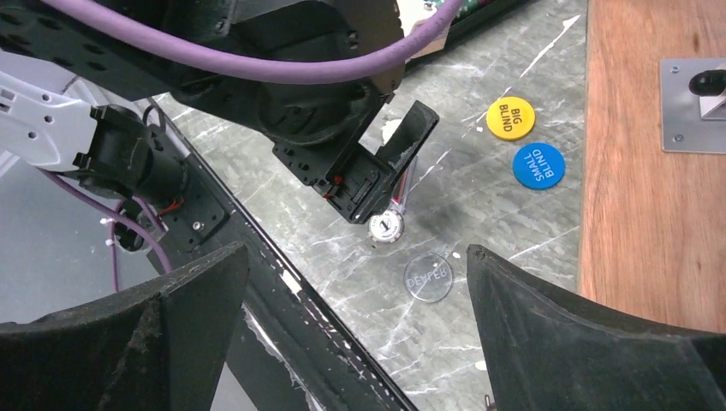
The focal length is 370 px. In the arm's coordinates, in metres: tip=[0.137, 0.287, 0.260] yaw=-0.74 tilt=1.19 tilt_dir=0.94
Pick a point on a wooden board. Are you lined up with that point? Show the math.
Wooden board: at (654, 192)
Where the gripper would land, going straight down: (430, 292)
Error right in the image ~ 0.213 m
Error up in the image ~ 0.086 m
Image right, in the arm's axes = (cos(yaw), sin(yaw)) = (cos(-0.74), sin(-0.74)) = (0.738, -0.674)
Image up, in the arm's axes = (-sin(yaw), cos(yaw)) = (0.674, 0.738)
Move = error right * image right + error up * image up = 0.213 * (0.738, -0.674) + 0.086 * (0.674, 0.738) = (0.215, -0.080) m
Goal = tip + move = (0.137, 0.287) + (0.215, -0.080) = (0.352, 0.207) m
Length of the move = sqrt(0.215**2 + (-0.080)**2) = 0.229 m
Lined up (within 0.02 m)? 0.229 >= 0.02, so no
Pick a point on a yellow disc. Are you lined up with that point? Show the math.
Yellow disc: at (510, 115)
Where the gripper would land, going straight down: (430, 292)
Error right in the image ~ 0.097 m
Error up in the image ~ 0.186 m
Image right, in the arm's axes = (cos(yaw), sin(yaw)) = (cos(-0.74), sin(-0.74)) = (0.738, -0.674)
Image up, in the arm's axes = (-sin(yaw), cos(yaw)) = (0.674, 0.738)
Move = error right * image right + error up * image up = 0.097 * (0.738, -0.674) + 0.186 * (0.674, 0.738) = (0.197, 0.072) m
Goal = tip + move = (0.137, 0.287) + (0.197, 0.072) = (0.334, 0.359) m
Length of the move = sqrt(0.197**2 + 0.072**2) = 0.210 m
Lined up (within 0.02 m)? 0.210 >= 0.02, so no
